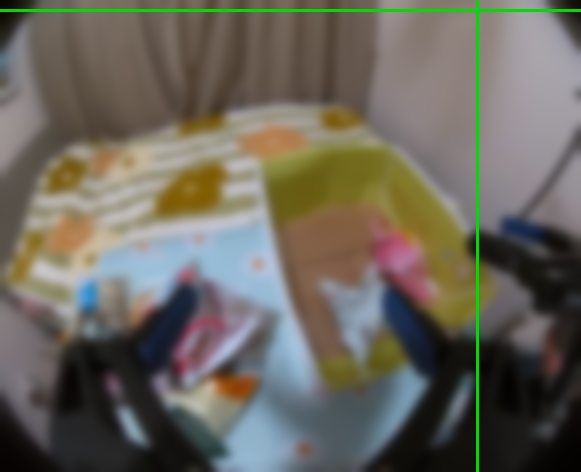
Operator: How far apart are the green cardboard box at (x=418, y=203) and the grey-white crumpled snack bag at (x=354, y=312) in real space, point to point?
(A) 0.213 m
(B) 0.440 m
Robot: (A)
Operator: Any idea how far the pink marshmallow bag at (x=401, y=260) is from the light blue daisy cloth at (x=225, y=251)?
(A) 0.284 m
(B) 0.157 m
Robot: (A)
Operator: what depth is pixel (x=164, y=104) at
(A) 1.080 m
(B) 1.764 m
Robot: (A)
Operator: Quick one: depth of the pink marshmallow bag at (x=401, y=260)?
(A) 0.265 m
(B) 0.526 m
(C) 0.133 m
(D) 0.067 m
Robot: (A)
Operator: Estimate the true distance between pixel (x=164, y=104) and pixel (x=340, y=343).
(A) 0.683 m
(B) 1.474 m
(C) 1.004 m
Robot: (B)
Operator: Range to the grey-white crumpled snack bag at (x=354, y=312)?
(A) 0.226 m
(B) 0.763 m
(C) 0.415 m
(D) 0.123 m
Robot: (A)
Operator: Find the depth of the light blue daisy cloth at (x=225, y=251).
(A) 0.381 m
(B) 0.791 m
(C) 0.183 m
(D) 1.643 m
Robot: (A)
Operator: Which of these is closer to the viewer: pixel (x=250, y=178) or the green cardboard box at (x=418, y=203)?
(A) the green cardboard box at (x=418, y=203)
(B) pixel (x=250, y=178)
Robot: (A)
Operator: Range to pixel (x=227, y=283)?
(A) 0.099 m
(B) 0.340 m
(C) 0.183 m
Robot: (B)
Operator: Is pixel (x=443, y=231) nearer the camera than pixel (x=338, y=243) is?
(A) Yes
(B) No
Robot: (A)
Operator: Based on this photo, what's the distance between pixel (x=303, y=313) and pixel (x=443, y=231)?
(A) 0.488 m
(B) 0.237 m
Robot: (B)
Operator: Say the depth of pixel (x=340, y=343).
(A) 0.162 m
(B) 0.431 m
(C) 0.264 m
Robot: (C)
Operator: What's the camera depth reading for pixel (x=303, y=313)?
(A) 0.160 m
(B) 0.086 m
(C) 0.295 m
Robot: (C)
